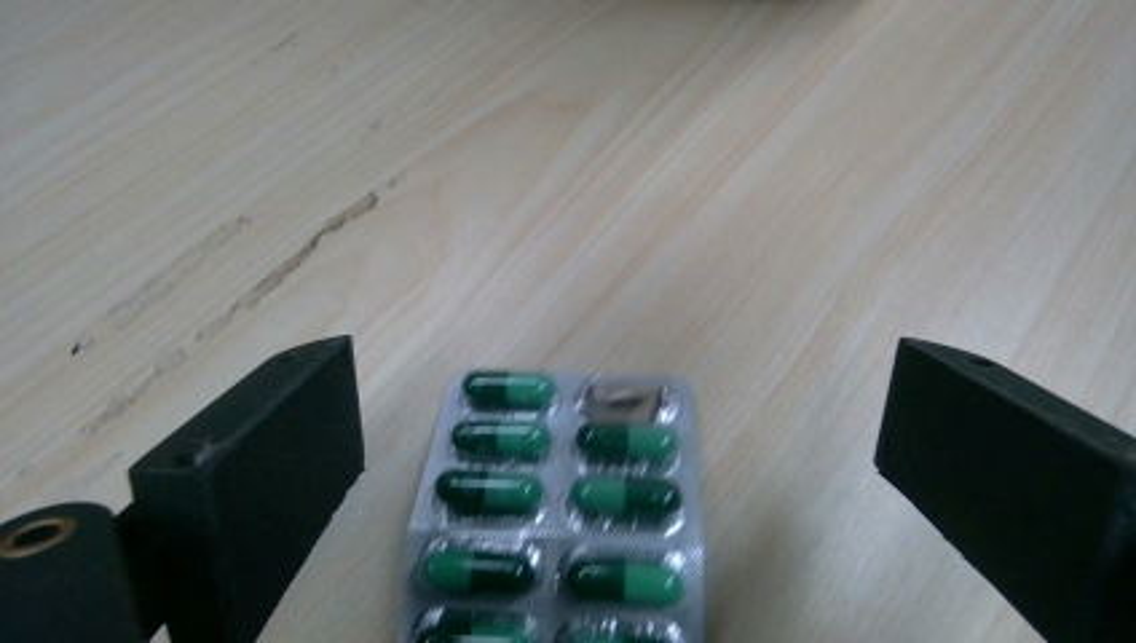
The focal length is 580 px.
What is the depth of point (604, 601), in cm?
10.4
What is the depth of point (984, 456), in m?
0.070
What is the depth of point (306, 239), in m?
0.163
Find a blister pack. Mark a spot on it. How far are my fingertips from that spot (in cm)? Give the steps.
Where the fingertips would meet: at (617, 360), depth ≈ 11.4 cm
Blister pack: at (558, 505), depth ≈ 11.5 cm
Ahead = object depth − fingertip depth = 11.5 − 11.4 = 0.1 cm
Right of the fingertips ≈ -1.1 cm
Down from the fingertips ≈ 2.9 cm
Straight-line distance = √(ahead² + right² + down²) = √(0.1² + (-1.1)² + 2.9²) = 3.1 cm
